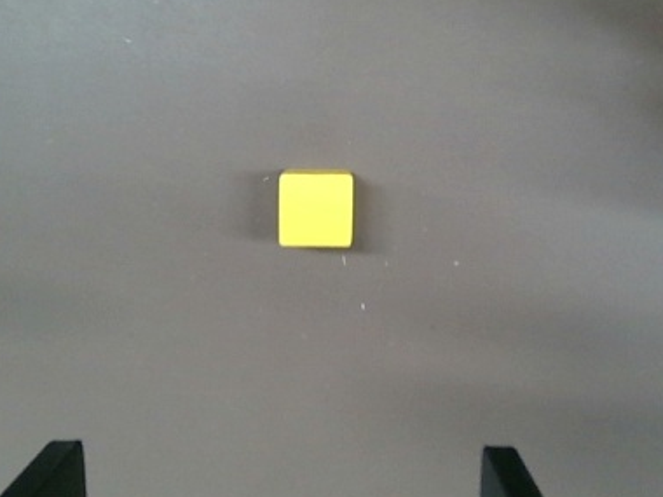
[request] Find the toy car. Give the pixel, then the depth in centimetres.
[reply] not in frame
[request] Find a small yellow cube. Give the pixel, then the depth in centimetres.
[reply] (316, 208), 46 cm
